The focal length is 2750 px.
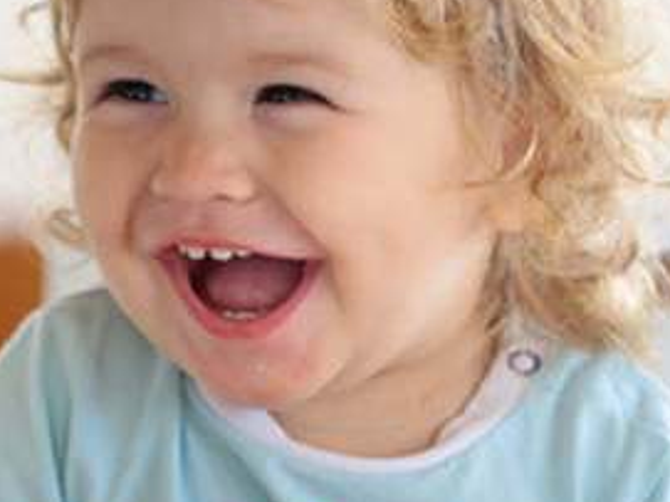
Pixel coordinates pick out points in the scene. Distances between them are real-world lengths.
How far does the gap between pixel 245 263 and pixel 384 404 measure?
4.1 inches

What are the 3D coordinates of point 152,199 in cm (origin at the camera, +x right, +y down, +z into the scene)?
(-6, -2, 96)

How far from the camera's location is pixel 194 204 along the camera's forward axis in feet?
3.09

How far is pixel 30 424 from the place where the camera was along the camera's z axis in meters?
1.06

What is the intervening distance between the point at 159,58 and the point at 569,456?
22 centimetres

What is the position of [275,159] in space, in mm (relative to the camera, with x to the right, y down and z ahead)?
(-20, -31, 947)

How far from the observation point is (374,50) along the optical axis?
96 cm

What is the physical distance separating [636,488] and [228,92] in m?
0.22

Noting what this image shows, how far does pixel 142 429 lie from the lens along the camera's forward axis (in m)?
1.06

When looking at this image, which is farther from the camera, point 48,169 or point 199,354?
point 48,169

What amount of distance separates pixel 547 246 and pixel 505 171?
5 cm

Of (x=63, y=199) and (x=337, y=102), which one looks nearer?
(x=337, y=102)

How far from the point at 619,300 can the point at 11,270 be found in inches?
61.2

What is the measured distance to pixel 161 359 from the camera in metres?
1.08

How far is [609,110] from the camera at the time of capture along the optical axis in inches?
41.3

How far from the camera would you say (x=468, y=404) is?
1.07m

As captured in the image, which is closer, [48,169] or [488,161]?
[488,161]

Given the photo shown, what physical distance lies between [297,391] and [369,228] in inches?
2.5

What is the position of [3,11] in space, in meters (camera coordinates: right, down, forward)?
(-0.31, -0.22, 2.54)

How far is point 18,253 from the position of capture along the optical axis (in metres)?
2.59

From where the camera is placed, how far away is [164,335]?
0.98 metres
